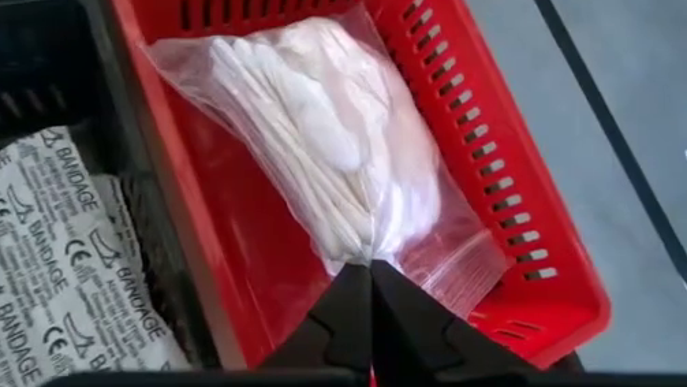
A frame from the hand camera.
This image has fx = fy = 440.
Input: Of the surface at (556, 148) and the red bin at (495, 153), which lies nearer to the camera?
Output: red bin at (495, 153)
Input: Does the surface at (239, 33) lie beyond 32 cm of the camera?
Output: No.
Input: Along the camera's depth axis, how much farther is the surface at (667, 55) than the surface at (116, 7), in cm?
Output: 150.7
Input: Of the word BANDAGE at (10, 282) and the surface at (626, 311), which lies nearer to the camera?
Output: word BANDAGE at (10, 282)
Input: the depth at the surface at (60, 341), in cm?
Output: 11.5
